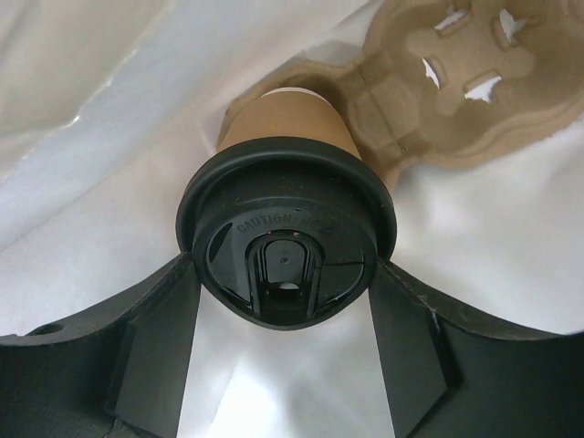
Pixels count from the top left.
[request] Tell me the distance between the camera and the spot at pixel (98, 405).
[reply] I'd estimate 69 millimeters.
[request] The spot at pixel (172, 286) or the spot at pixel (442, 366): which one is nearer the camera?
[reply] I'd say the spot at pixel (442, 366).
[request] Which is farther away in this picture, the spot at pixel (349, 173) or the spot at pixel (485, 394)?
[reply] That would be the spot at pixel (349, 173).
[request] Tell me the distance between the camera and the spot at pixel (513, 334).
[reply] Somewhere near 69 millimeters.
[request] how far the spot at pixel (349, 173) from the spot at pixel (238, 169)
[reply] Roughly 40 millimeters.
